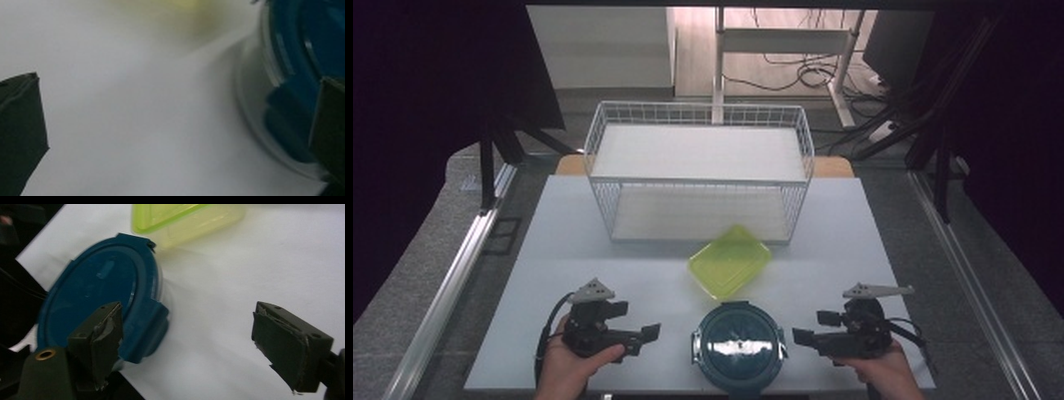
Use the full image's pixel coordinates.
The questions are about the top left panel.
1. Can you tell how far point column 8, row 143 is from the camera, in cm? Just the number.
7.9
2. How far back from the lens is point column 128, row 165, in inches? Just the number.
7.4
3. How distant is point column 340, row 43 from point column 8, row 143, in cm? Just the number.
19.0
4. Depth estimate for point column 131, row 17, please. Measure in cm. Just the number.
23.9
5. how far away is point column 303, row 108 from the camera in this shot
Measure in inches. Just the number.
6.5
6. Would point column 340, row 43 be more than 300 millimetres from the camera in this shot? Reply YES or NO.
NO
